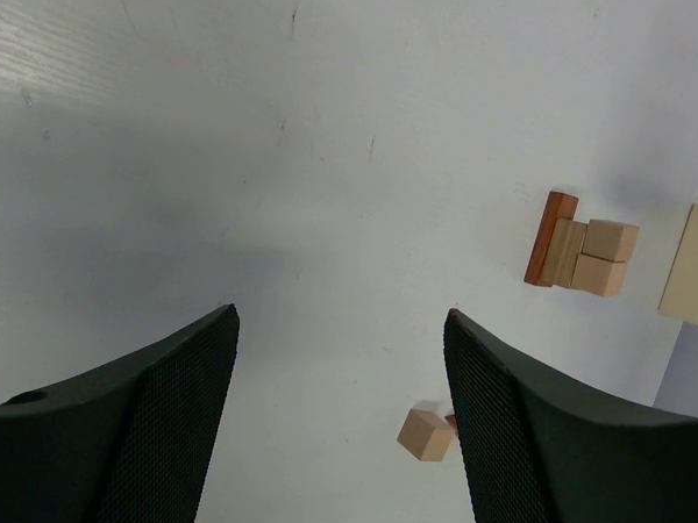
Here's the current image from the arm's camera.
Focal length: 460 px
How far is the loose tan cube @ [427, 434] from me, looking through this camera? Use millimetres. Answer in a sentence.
I'd say 367 mm.
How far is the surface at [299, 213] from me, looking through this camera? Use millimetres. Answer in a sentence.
I'd say 273 mm.
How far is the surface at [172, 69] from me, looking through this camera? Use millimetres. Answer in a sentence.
I'd say 214 mm.
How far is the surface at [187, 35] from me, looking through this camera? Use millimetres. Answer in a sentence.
I'd say 213 mm.
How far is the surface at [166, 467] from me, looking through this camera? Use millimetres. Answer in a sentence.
I'd say 97 mm.
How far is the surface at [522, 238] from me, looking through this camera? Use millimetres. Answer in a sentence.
I'd say 414 mm.
